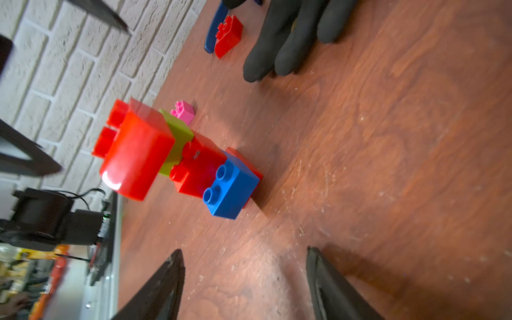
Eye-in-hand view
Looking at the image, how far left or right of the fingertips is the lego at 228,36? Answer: left: 28 millimetres
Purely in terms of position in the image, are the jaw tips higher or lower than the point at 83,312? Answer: higher
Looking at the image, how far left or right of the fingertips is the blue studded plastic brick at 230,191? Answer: left: 11 millimetres
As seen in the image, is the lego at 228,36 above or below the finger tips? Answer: above
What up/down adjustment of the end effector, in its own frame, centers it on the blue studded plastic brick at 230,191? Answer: up: 22 millimetres
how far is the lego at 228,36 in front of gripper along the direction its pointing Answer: approx. 226 millimetres
